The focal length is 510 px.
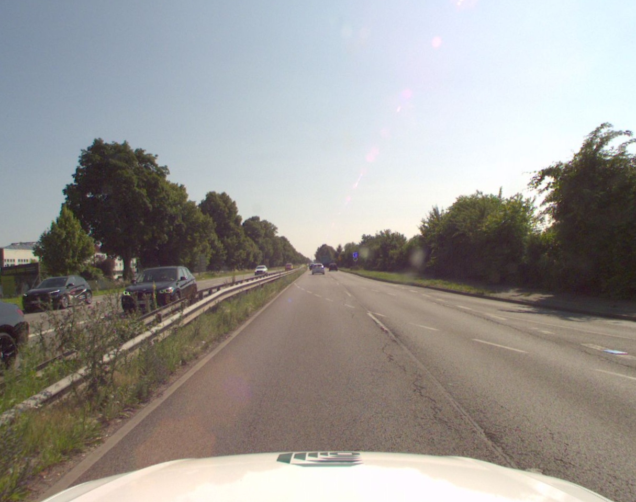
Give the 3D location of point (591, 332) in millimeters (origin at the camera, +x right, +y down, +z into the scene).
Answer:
(6049, 1800, 11309)

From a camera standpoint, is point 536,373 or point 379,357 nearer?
point 536,373

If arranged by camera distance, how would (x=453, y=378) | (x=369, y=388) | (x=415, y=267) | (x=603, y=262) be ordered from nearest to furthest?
(x=369, y=388) → (x=453, y=378) → (x=603, y=262) → (x=415, y=267)

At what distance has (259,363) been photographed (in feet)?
25.6

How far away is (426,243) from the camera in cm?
4867

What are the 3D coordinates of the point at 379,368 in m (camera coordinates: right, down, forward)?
(0.88, 1.67, 7.30)

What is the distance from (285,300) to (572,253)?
12.0m

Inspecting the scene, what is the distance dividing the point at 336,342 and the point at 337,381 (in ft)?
10.3

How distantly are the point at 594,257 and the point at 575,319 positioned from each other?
6957 millimetres

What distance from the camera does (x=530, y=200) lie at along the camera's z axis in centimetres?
2685

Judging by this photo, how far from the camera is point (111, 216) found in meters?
52.3

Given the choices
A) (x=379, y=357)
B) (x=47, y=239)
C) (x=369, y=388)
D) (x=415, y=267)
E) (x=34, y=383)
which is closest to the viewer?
(x=34, y=383)

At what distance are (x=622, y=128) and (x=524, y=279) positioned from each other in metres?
9.13

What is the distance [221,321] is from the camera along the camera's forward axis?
456 inches

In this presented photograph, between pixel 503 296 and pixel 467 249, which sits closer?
pixel 503 296

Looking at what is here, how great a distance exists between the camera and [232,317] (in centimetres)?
1166

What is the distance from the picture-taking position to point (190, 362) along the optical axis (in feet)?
25.2

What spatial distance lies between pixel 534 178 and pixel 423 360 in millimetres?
16006

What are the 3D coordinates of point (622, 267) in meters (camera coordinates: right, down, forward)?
(11.33, 0.64, 19.06)

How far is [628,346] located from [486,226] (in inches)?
898

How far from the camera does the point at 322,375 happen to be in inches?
271

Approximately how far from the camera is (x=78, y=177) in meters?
58.6

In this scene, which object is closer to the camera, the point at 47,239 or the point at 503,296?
the point at 503,296
